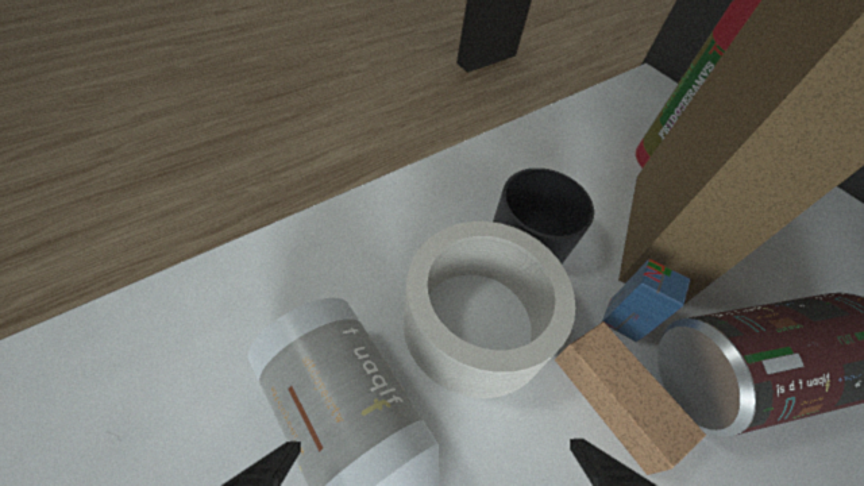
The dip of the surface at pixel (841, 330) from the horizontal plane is 4°.
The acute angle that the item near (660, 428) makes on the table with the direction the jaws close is 57°.
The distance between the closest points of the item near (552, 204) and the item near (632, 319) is 1.6 inches.
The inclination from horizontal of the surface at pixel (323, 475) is 48°.
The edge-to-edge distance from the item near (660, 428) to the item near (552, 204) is 2.1 inches.
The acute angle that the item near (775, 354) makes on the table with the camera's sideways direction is 12°.
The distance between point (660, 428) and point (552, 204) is 6.8 inches.
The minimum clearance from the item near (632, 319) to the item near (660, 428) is 0.7 inches.
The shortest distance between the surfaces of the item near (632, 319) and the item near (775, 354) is 0.2 inches.
